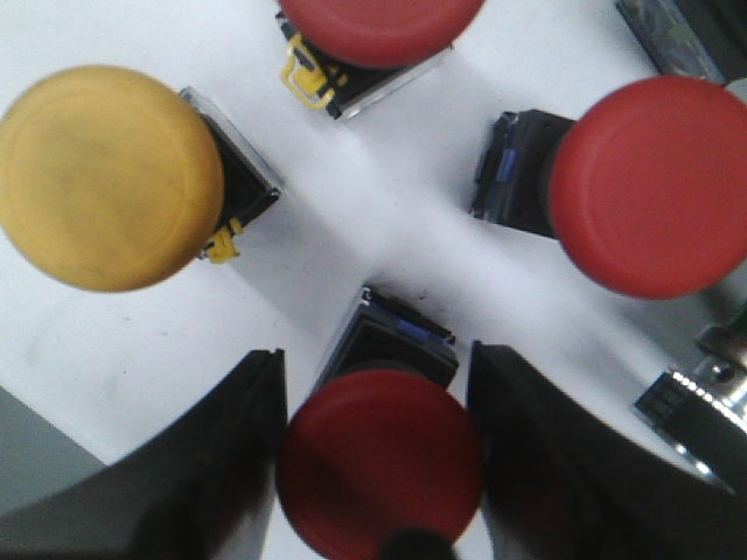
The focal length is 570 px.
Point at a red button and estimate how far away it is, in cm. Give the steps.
Position in the image: (649, 177)
Edge pixels: (648, 79), (648, 296)
Span in the image = 296 - 79 = 217 px
Physical span ~ 3.7 cm
Depth = focal length * physical span / span in the image = 570 * 3.7 / 217 = 9.7 cm
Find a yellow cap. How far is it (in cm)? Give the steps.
Position in the image: (112, 172)
Edge pixels: (111, 67), (111, 289)
Span in the image = 289 - 67 = 222 px
Physical span ~ 3.7 cm
Depth = focal length * physical span / span in the image = 570 * 3.7 / 222 = 9.5 cm
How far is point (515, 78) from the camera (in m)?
0.166
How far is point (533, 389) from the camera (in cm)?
9.8
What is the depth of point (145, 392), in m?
0.178
